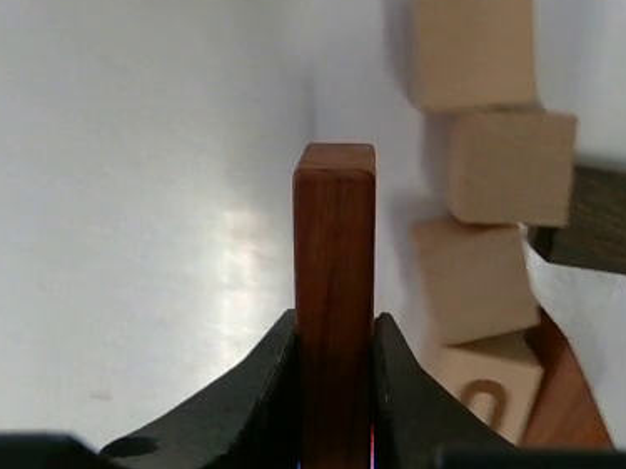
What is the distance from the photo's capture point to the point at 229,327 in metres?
0.214

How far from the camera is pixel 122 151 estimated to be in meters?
0.202

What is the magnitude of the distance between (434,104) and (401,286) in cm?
6.6

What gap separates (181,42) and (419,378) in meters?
0.132

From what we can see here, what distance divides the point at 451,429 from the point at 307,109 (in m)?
0.132

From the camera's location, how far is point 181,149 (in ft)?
0.658

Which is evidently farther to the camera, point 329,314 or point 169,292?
point 169,292

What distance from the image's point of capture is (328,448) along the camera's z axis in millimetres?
132

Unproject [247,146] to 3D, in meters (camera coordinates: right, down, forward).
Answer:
(-0.019, -0.027, 0.199)

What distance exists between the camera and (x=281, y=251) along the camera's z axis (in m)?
0.207

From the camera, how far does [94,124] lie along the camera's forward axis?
7.88 inches

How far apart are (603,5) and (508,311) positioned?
0.304 feet

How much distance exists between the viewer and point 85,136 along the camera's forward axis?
0.660 ft

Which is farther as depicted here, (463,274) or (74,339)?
(74,339)

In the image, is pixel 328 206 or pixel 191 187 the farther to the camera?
pixel 191 187

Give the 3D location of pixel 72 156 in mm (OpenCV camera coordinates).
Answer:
(-72, -24, 203)

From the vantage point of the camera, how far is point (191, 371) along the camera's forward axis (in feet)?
0.717

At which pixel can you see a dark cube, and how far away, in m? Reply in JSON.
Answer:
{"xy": [598, 219], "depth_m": 0.185}
